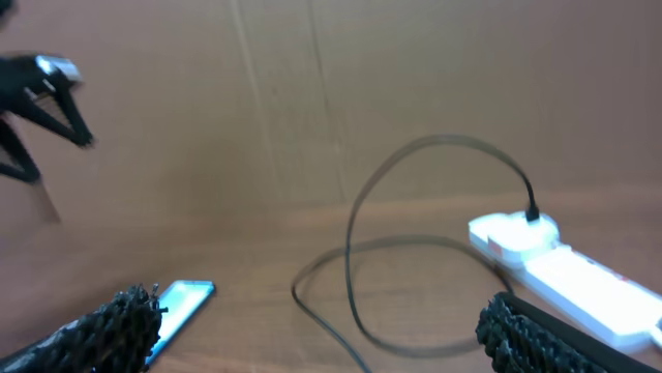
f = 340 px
Along the tool's pointing axis, how far past the tip is the phone? Reply in plain English.
Answer:
The phone lies ahead of the gripper tips, along the gripper axis, by 11 inches.
Which direction and how far sideways to align the fingertips with the phone? Reply in plain English.
Answer:
To be in line with the phone, the fingertips should slide 8 inches to the left.
